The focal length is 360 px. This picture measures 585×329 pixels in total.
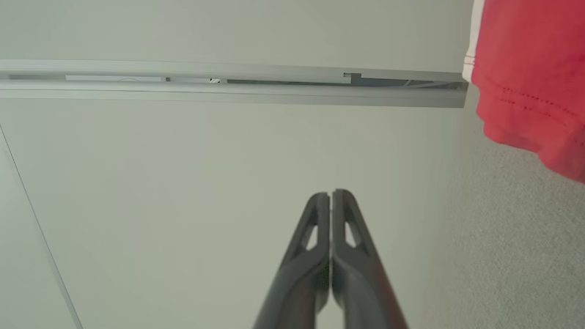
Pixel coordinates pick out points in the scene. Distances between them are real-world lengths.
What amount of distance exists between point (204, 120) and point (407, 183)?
46.5 centimetres

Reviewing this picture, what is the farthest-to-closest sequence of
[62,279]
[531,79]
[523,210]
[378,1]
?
[62,279] > [378,1] > [523,210] > [531,79]

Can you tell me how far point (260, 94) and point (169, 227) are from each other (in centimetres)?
41.3

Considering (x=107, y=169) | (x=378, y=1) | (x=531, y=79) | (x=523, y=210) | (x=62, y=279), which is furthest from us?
(x=62, y=279)

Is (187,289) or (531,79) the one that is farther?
(187,289)

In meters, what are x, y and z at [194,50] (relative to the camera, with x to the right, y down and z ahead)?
(-0.193, -0.225, 0.730)

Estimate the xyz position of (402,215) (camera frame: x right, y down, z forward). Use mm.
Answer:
(257, 118, 830)

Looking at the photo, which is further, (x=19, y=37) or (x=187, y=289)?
(x=187, y=289)

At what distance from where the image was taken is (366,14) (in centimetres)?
66.2

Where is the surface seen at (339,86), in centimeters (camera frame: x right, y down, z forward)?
(9.3, -16.2, 73.4)

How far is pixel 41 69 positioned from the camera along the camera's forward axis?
781 millimetres

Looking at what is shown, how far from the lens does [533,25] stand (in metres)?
0.13

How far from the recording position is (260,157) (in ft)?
2.67

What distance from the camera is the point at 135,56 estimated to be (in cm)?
74.9

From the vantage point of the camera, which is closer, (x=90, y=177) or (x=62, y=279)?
(x=90, y=177)

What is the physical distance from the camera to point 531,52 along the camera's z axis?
133 mm

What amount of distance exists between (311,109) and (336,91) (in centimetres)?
6.4

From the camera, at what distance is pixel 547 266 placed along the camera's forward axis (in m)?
0.22

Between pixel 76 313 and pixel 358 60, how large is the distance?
1.05 meters

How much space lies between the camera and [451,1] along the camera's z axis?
63.1 centimetres

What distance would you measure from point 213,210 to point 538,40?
820mm

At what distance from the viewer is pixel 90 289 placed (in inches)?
40.48

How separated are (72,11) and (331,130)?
550mm
